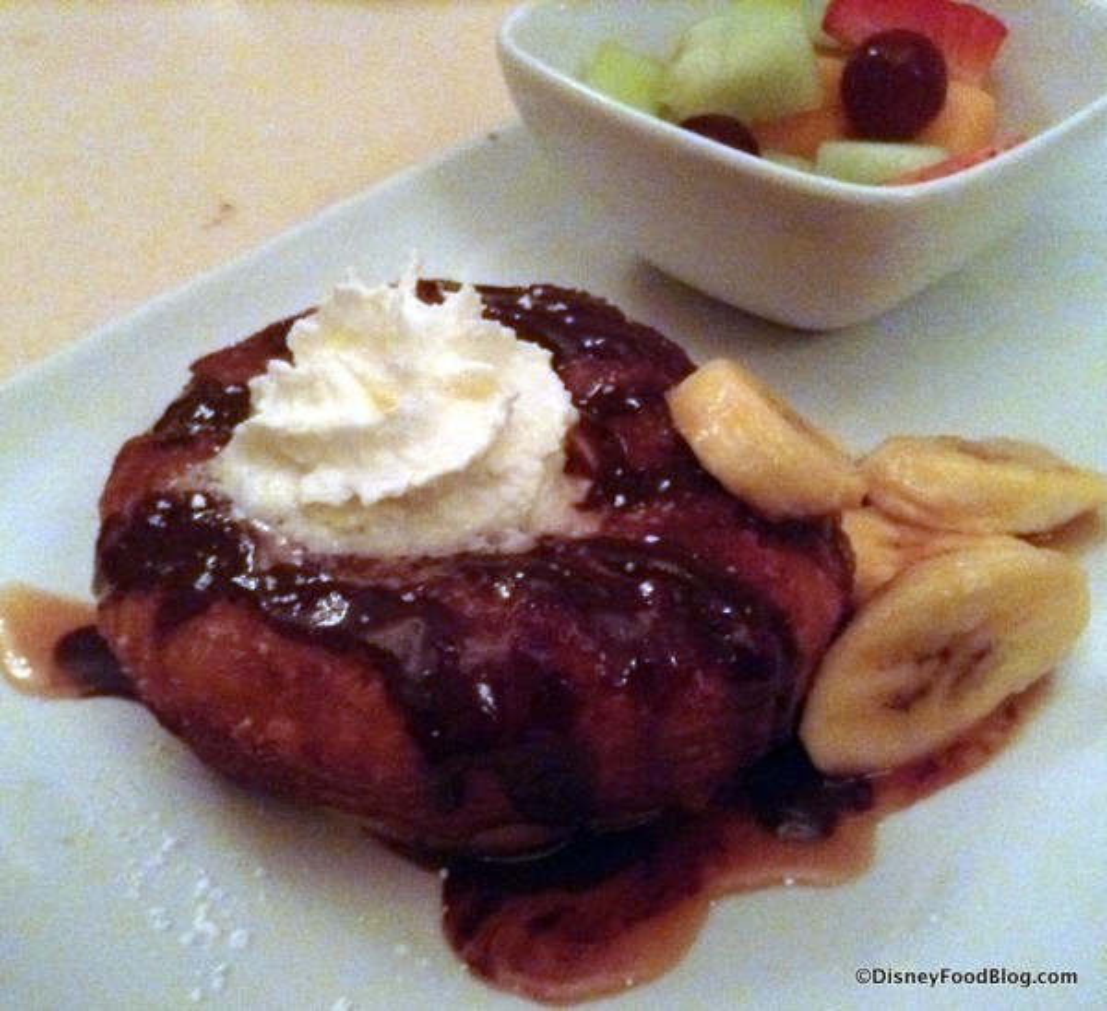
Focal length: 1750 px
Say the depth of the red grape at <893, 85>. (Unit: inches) 11.1 inches
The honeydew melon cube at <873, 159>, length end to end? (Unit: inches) 0.8 inches
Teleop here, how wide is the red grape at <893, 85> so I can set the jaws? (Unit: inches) 0.7 inches
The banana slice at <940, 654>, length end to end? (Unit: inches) 1.7 inches
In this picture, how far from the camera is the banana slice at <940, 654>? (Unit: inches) 9.4 inches
